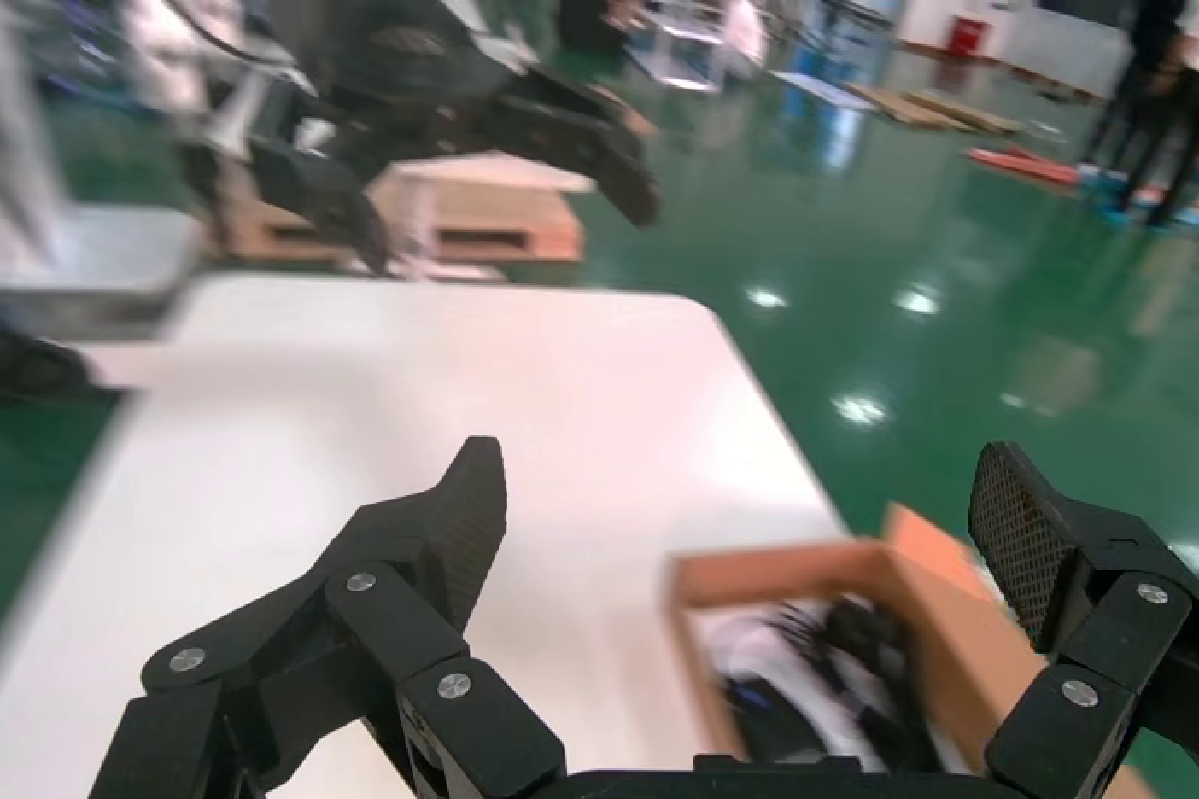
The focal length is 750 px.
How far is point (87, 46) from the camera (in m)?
3.23
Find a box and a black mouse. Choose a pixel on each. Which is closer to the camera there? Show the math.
Box: pixel (912, 571), depth ≈ 55.0 cm
Black mouse: pixel (781, 738), depth ≈ 47.7 cm
Depths: 47.7 < 55.0
Closer: black mouse
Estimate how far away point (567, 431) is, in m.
0.70
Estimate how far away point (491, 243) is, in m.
2.56
